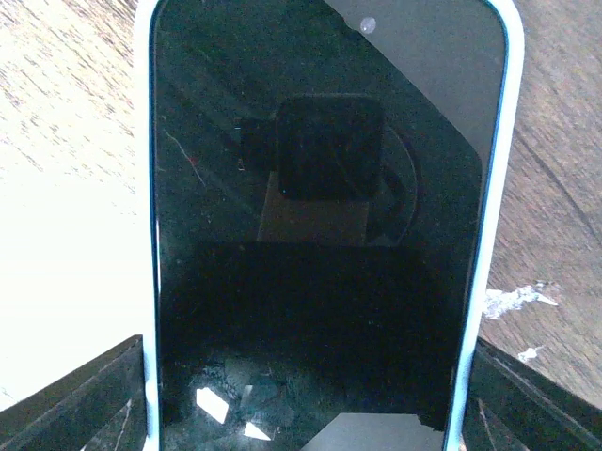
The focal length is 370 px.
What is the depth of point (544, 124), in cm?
7.8
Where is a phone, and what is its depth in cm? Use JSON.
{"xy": [324, 140], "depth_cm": 7.6}
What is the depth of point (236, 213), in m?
0.079
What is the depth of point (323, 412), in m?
0.084
